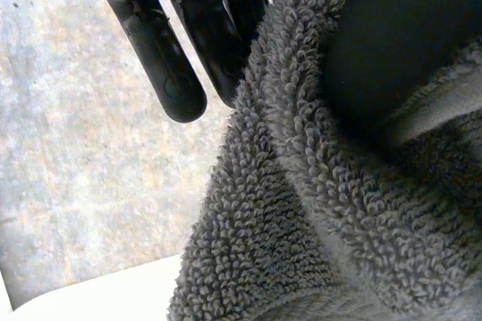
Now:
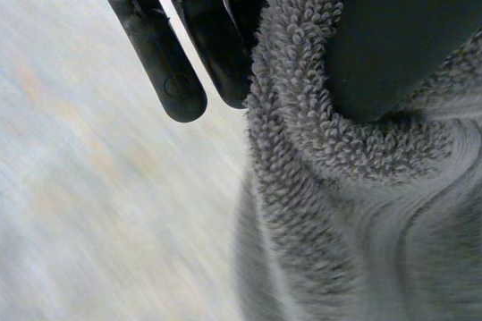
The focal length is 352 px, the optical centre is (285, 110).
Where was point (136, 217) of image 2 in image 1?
[136, 72]
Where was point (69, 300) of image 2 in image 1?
[70, 120]
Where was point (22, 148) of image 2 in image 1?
out of view
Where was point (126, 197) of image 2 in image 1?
[132, 52]
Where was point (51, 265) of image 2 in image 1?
[59, 88]
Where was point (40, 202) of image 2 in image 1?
[58, 33]
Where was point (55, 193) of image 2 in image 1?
[72, 30]
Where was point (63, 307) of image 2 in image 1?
[65, 123]
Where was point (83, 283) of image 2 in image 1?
[83, 111]
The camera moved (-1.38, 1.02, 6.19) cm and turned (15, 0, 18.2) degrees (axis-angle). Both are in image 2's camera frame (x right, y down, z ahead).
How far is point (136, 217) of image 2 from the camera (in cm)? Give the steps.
In image 1: (136, 72)
Lens distortion: small
Corrected for the turn = (136, 72) rotated by (-15, 0, -18.2) degrees = (143, 213)
Shift in x = 143 - 136 = 7 px, too small to triangulate
Depth by eye ≈ 51.3 cm
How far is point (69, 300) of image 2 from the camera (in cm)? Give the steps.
In image 1: (70, 120)
Lens distortion: small
Corrected for the turn = (70, 120) rotated by (-15, 0, -18.2) degrees = (85, 287)
Shift in x = 85 - 69 = 16 px
Pixels from centre = 85 - 285 = -200 px
Depth = (focal length × move right - pixels from centre × move ahead) / shift = (352 × (-1.38) - (-200) × 6.19) / 16 = (-485.76 - (-1238)) / 16 = 752.24 / 16 = 47.0 cm
